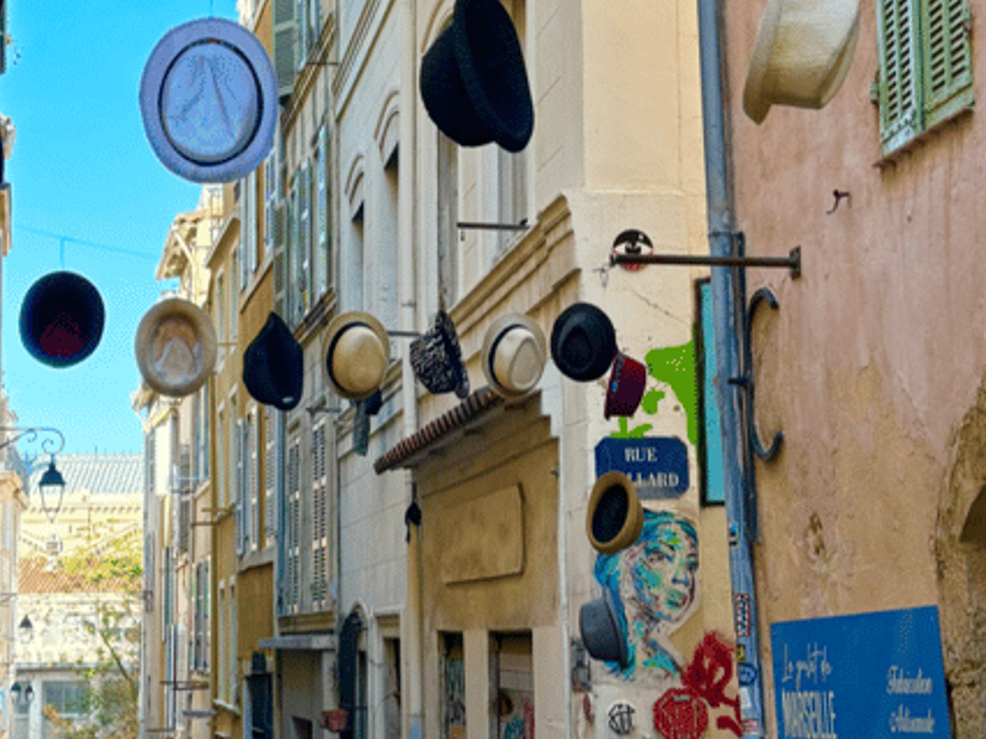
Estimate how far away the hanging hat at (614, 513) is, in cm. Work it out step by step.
Endpoints: (614, 471), (614, 553)
Physical size ≈ 36.0 cm
Size in pixels = 553 - 471 = 82 px
Focal length ≈ 2010 px
Depth = focal length × physical size / size in pixels = 2010 × 36.0 / 82 = 882.4 cm
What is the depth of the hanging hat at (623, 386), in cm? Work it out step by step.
Endpoints: (623, 353), (610, 420)
Physical size ≈ 32.6 cm
Size in pixels = √((623 - 610)² + (420 - 353)²) = 68 px
Depth = focal length × physical size / size in pixels = 2010 × 32.6 / 68 = 963.6 cm
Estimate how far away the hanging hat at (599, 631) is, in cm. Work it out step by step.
Endpoints: (596, 597), (610, 664)
Physical size ≈ 32.4 cm
Size in pixels = √((610 - 596)² + (664 - 597)²) = 68 px
Depth = focal length × physical size / size in pixels = 2010 × 32.4 / 68 = 957.7 cm
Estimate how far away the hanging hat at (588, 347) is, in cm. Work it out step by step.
Endpoints: (584, 302), (584, 382)
Physical size ≈ 37.2 cm
Size in pixels = 382 - 302 = 80 px
Depth = focal length × physical size / size in pixels = 2010 × 37.2 / 80 = 934.6 cm
